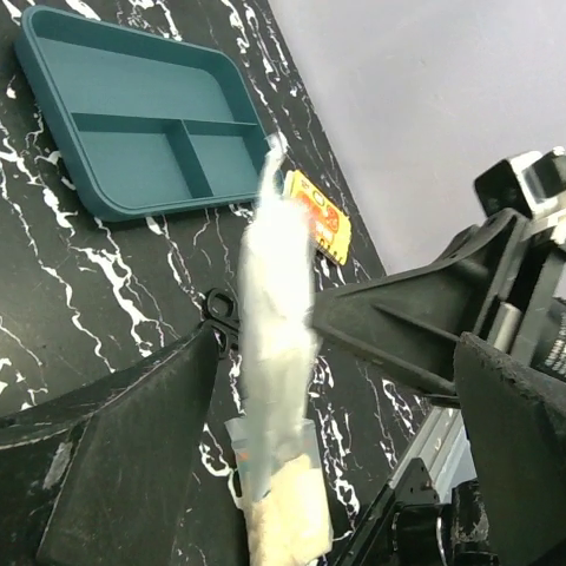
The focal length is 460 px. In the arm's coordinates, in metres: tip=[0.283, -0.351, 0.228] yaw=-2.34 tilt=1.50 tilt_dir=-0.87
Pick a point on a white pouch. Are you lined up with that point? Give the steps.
White pouch: pixel (274, 295)
Going straight down, the gripper lands at: (35, 442)
Offset right in the picture ~ -0.033 m, ignoring height (the point only appears right of the landing spot because of the viewpoint)
Offset up in the picture ~ 0.000 m
Picture right, in the arm's axes = (cos(yaw), sin(yaw)) = (cos(-2.34), sin(-2.34)) = (-0.696, -0.718)
Picture up, in the arm's axes = (-sin(yaw), cos(yaw)) = (0.718, -0.696)
Move = offset right * picture right + offset up * picture up = -0.033 * (-0.696, -0.718) + 0.000 * (0.718, -0.696) = (0.023, 0.024) m
Target = tip + move = (0.283, -0.351) + (0.023, 0.024) = (0.306, -0.327) m
Length of the move = sqrt(0.023**2 + 0.024**2) = 0.033 m
Lined up (within 0.02 m)? 0.033 >= 0.02, so no
